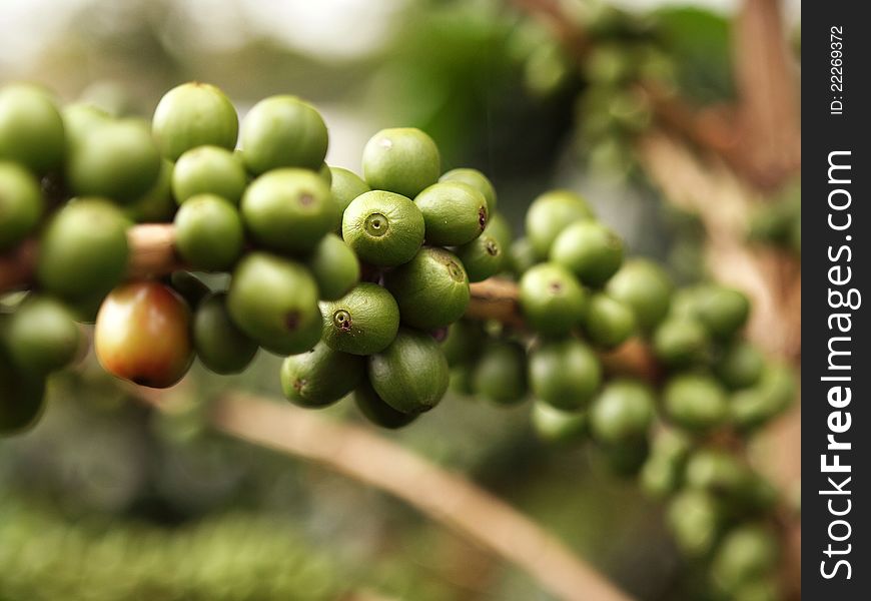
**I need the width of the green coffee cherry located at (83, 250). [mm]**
13 millimetres

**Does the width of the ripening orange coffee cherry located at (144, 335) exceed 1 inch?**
no

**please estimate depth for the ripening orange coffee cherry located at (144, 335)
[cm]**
15 centimetres

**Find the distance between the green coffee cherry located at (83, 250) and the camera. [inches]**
5 inches

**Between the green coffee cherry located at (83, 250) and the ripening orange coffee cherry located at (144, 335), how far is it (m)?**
0.02 metres

